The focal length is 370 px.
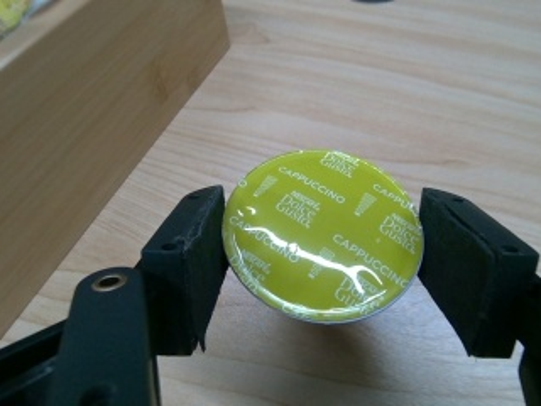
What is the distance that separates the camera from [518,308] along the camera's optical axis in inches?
2.62

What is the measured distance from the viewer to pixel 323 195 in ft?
0.292

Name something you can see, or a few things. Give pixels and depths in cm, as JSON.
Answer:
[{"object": "yellow-green cappuccino capsule", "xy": [323, 232], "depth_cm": 8.3}, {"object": "box wall", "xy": [61, 127], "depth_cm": 14.4}]

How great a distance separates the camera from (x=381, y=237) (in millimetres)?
82

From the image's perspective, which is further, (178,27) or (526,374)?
(178,27)

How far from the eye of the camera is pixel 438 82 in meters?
0.204

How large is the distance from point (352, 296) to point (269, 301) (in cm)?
1.7

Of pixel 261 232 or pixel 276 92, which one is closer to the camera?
pixel 261 232

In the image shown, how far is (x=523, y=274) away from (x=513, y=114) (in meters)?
0.158

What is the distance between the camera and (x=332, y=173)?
9.3 cm

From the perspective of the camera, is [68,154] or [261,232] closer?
[261,232]

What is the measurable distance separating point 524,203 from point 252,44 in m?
0.182

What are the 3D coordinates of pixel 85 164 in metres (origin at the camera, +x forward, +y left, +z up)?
(0.160, 0.078, 0.016)

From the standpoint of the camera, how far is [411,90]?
20.2 cm

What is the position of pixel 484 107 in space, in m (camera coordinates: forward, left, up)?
(0.190, -0.115, 0.051)

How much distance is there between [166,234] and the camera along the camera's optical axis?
7.3cm

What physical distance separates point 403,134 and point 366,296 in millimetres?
131

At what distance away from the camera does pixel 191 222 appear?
0.252ft
